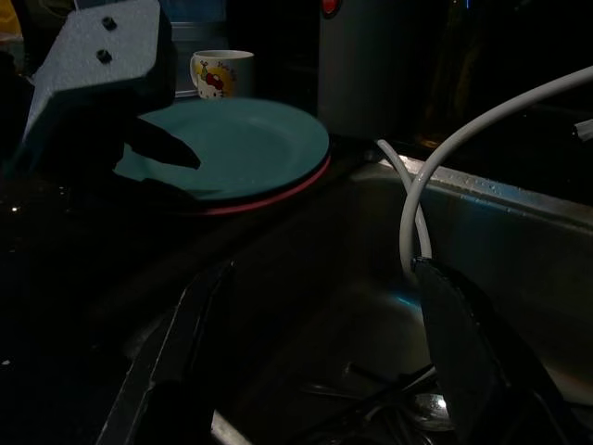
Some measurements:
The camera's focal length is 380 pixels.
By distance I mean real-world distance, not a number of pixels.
The segment joining pixel 514,210 and pixel 138,44 has a length of 397 millimeters.
In the depth comparison of pixel 514,210 and pixel 440,327, the closer one is pixel 440,327.
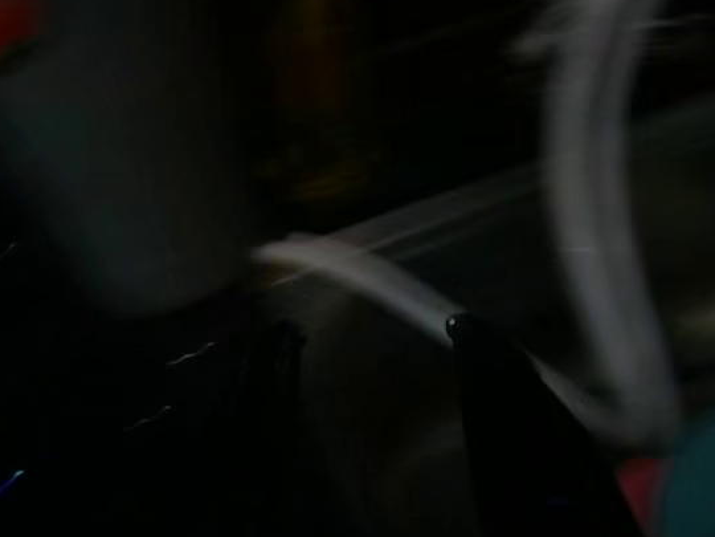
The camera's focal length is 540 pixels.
The segment joining pixel 437,244 and pixel 453,228 has a length of 15 millimeters.
In the depth comparison of pixel 384,226 and pixel 186,305, the closer one is pixel 186,305.
